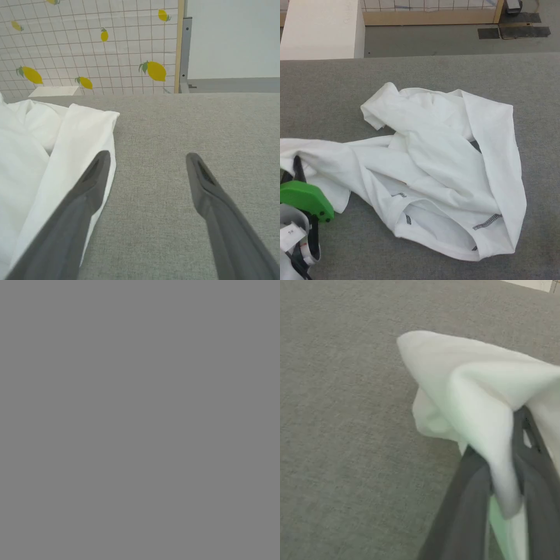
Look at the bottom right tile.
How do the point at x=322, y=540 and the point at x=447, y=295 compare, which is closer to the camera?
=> The point at x=322, y=540
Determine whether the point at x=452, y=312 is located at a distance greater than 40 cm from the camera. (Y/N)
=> N
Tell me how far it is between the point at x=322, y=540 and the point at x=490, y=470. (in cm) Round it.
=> About 11 cm
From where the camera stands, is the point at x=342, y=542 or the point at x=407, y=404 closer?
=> The point at x=342, y=542
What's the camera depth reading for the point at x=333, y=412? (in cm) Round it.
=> About 19 cm
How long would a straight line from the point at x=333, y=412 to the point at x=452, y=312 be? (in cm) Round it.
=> About 13 cm
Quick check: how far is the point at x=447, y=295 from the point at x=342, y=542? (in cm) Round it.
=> About 23 cm
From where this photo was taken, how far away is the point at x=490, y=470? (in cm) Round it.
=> About 8 cm
